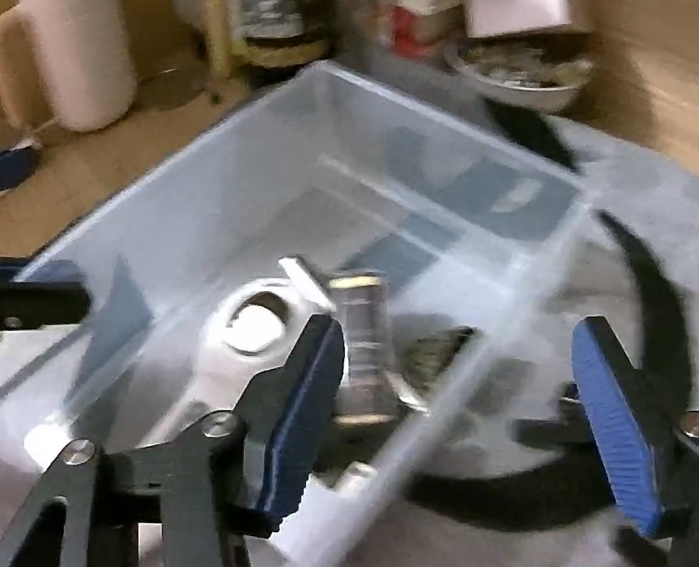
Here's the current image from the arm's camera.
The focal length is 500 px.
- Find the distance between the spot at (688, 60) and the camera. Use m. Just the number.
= 0.277
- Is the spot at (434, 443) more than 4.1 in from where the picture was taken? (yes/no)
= yes
